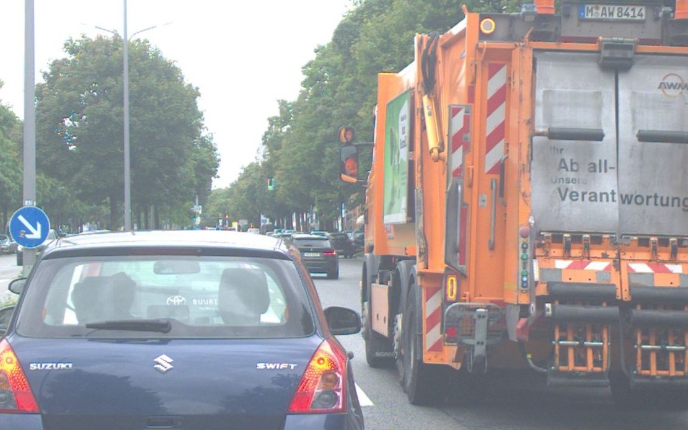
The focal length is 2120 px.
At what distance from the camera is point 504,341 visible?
15.7m

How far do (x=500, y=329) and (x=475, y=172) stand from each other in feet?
3.84

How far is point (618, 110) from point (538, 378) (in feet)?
9.40

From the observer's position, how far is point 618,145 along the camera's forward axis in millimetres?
15601

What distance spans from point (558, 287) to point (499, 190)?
1119mm

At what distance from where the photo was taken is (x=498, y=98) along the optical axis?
621 inches

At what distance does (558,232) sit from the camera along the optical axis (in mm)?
15041

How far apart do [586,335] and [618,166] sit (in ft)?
4.34

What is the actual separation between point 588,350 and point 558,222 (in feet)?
3.03

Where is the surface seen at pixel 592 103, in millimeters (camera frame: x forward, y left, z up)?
(15644, -1819, 811)

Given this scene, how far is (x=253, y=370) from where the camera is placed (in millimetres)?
8638

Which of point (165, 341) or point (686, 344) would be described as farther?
point (686, 344)

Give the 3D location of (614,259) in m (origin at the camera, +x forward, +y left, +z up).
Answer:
(15.30, -1.94, -0.32)

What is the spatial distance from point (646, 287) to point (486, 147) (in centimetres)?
157

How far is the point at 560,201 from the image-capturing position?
1527 centimetres

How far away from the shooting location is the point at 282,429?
28.3 ft

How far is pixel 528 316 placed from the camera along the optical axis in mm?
15774

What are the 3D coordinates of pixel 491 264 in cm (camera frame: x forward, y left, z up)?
(1584, -110, -37)

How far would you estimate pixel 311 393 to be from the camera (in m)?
8.66
